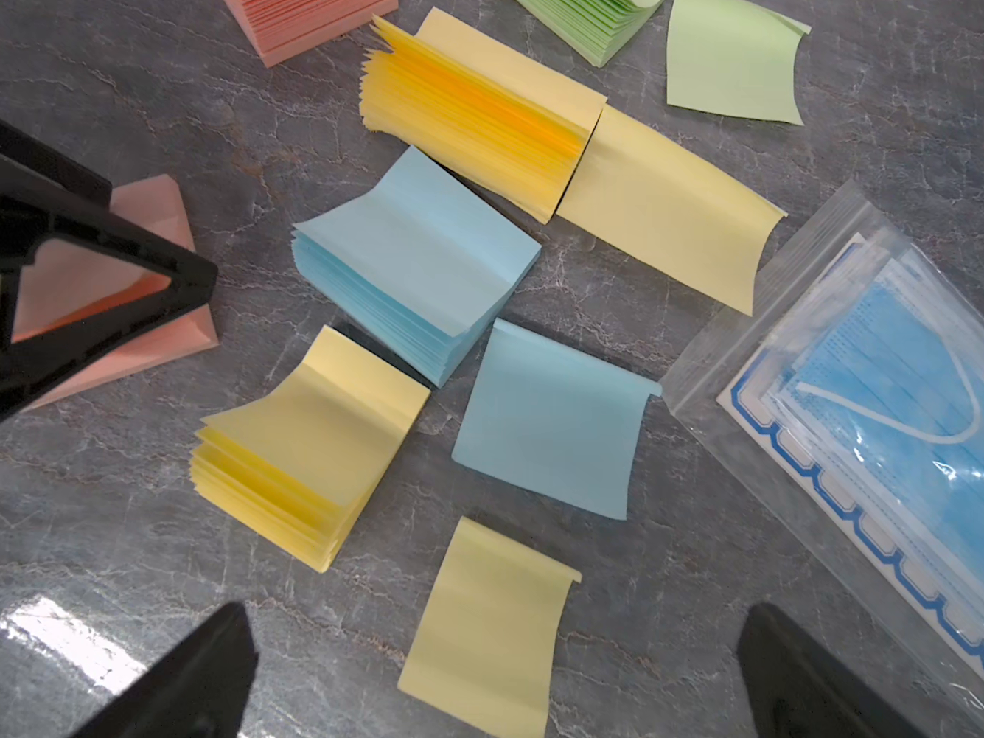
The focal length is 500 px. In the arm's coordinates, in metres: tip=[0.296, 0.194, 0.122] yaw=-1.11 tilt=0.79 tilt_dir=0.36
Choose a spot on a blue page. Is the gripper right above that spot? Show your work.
Blue page: pixel (553, 415)
Where the gripper would land: (468, 578)
Gap right in the picture ≈ 0.036 m
Gap up in the picture ≈ 0.064 m
Picture right, in the arm's axes = (cos(yaw), sin(yaw)) = (cos(-1.11), sin(-1.11)) = (0.445, -0.896)
Picture up, in the arm's axes = (-sin(yaw), cos(yaw)) = (0.896, 0.445)
Move = gap right × picture right + gap up × picture up = 0.036 × (0.445, -0.896) + 0.064 × (0.896, 0.445) = (0.073, -0.004) m
Goal = tip + move = (0.296, 0.194) + (0.073, -0.004) = (0.369, 0.190) m
Distance to move = √(0.073² + (-0.004)²) = 0.073 m
Lined up (within 0.02 m)? 0.073 ≥ 0.02, so no
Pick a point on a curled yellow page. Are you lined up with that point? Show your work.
Curled yellow page: pixel (484, 643)
Where the gripper would land: (468, 578)
Gap right in the picture ≈ 0.006 m
Gap up in the picture ≈ -0.021 m
Picture right, in the arm's axes = (cos(yaw), sin(yaw)) = (cos(-1.11), sin(-1.11)) = (0.445, -0.896)
Picture up, in the arm's axes = (-sin(yaw), cos(yaw)) = (0.896, 0.445)
Move = gap right × picture right + gap up × picture up = 0.006 × (0.445, -0.896) + (-0.021) × (0.896, 0.445) = (-0.016, -0.015) m
Goal = tip + move = (0.296, 0.194) + (-0.016, -0.015) = (0.280, 0.179) m
Distance to move = √((-0.016)² + (-0.015)²) = 0.022 m
Lined up (within 0.02 m)? 0.022 ≥ 0.02, so no
